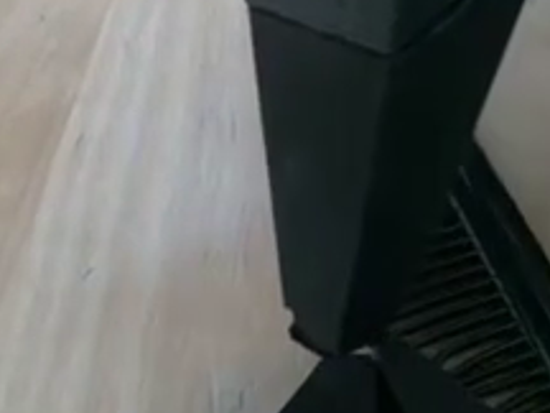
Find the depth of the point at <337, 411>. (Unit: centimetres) 8.2
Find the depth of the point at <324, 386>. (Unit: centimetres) 9.0
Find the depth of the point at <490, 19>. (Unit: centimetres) 8.3
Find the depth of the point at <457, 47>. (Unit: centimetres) 8.4
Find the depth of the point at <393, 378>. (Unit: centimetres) 9.2
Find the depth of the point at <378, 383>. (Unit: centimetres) 9.2
